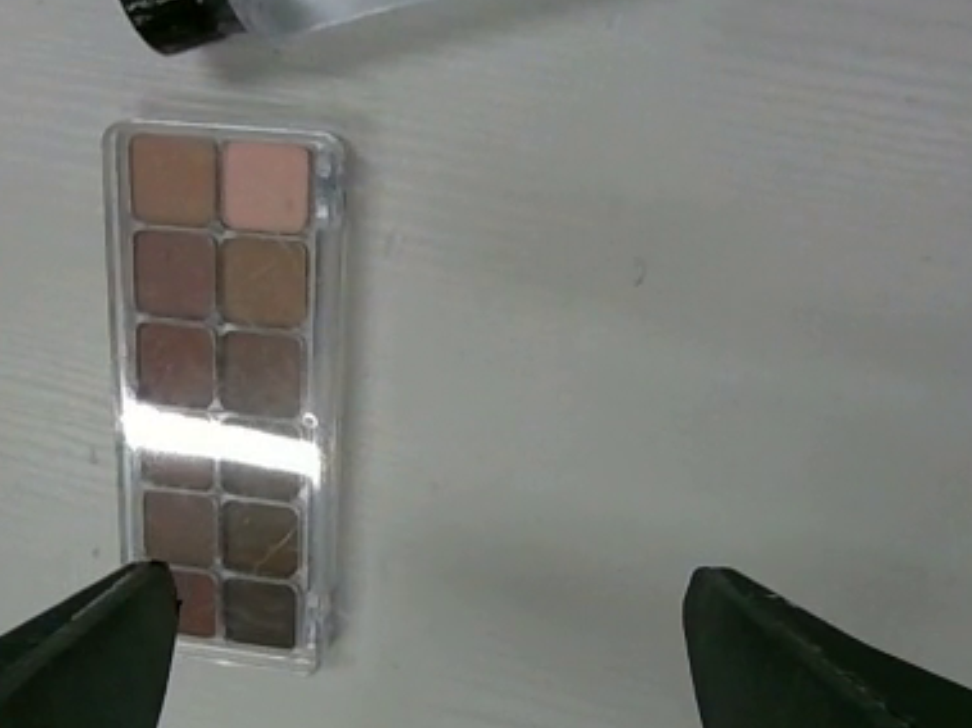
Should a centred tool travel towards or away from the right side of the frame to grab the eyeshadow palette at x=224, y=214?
away from

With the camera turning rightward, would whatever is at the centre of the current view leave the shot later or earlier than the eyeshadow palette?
later

